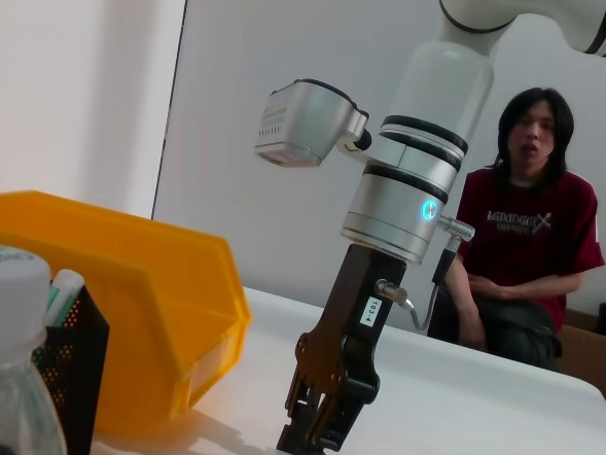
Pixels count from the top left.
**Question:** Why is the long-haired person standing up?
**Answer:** The long-haired person is sitting, not standing.

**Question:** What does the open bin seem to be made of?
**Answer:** The open bin seems to be made of plastic.

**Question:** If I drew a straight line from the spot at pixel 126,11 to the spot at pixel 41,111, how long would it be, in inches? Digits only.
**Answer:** 6.8

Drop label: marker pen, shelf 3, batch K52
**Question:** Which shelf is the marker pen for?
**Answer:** The marker pen goes on shelf 3.

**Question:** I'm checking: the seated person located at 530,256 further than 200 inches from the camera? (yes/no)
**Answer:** no

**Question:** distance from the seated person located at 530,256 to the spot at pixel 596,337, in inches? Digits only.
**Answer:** 19.6

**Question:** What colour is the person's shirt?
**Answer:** The person's shirt is dark red.

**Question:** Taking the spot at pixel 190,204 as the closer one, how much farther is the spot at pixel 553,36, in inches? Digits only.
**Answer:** 65.7

